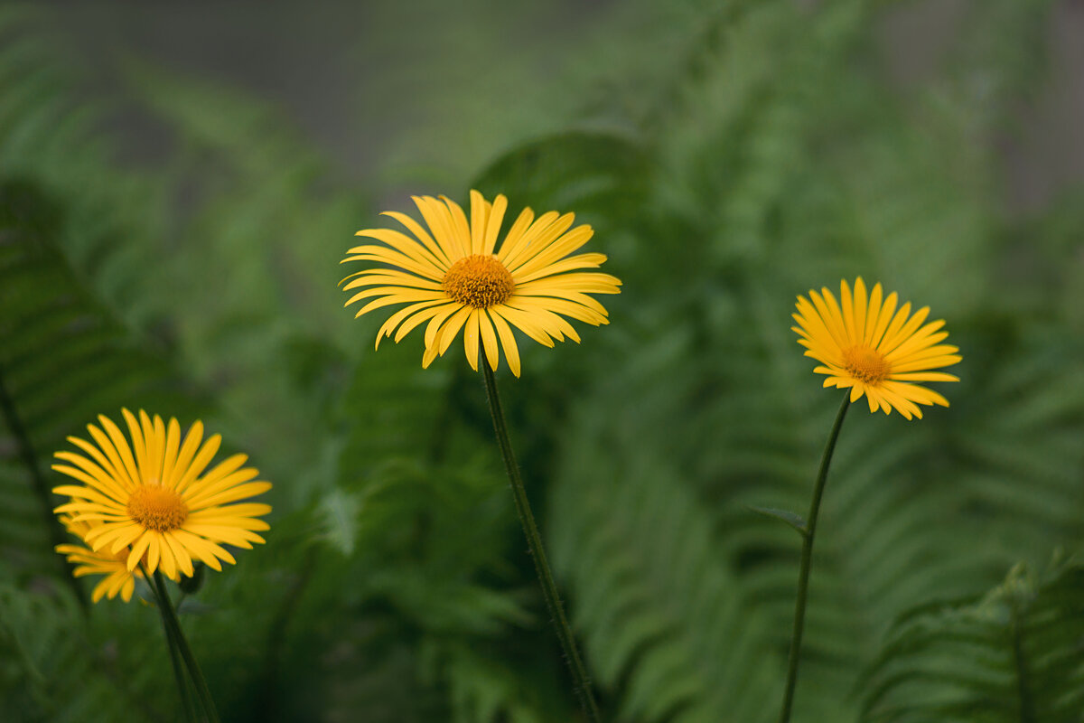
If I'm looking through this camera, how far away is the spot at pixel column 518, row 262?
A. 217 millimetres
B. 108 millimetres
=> A. 217 millimetres
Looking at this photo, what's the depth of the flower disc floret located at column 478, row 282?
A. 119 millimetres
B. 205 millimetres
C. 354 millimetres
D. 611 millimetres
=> B. 205 millimetres
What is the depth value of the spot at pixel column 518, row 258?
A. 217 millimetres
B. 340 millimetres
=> A. 217 millimetres
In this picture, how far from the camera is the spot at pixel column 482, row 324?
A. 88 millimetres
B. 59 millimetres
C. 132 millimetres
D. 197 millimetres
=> D. 197 millimetres
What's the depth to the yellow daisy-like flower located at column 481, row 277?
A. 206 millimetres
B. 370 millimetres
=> A. 206 millimetres
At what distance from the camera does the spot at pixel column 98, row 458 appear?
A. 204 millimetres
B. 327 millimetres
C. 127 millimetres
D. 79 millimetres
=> A. 204 millimetres
